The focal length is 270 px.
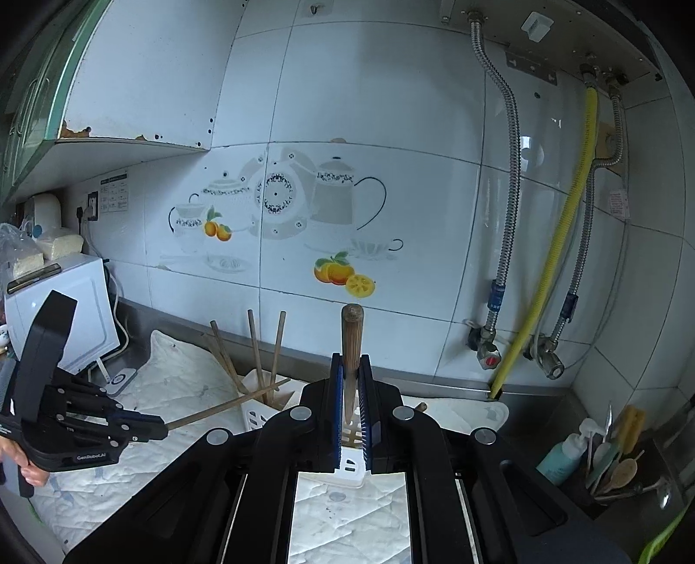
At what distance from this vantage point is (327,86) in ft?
1.063

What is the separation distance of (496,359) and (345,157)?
370mm

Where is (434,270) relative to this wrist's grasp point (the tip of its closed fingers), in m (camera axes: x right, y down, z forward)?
(0.132, -0.074, 0.260)

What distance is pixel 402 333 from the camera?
434 millimetres

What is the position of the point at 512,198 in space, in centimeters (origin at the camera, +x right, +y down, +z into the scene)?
(22.1, -12.8, 28.8)

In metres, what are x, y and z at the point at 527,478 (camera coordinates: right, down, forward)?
(0.045, 0.045, 0.043)

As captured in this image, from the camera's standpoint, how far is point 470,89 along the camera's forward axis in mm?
283

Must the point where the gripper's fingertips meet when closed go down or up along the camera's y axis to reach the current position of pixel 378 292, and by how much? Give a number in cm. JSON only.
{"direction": "up", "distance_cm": 4.1}

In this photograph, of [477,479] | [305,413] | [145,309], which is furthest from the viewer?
[145,309]

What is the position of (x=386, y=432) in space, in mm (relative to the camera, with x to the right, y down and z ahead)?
(12, 42, 73)

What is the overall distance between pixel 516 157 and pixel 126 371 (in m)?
0.823

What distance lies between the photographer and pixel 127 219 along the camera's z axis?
47.7cm

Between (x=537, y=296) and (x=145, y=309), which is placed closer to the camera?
(x=537, y=296)

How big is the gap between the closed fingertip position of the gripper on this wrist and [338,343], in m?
0.338

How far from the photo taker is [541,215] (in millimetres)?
323

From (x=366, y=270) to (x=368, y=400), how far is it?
1.097 feet

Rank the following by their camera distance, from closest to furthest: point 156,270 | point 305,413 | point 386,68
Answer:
point 305,413, point 386,68, point 156,270

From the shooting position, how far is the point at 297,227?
40.9 cm

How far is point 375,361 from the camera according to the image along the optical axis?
461 mm

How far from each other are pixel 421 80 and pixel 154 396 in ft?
2.450

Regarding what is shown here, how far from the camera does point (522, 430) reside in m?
0.417

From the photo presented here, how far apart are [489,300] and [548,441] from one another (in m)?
0.366

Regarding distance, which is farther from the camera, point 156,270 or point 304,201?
point 156,270

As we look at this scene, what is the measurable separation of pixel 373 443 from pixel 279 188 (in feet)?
1.329

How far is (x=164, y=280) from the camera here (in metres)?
0.504

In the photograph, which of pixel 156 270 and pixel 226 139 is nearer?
pixel 226 139

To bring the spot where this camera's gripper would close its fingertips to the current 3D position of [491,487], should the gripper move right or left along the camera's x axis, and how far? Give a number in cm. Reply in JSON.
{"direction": "right", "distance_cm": 3.2}
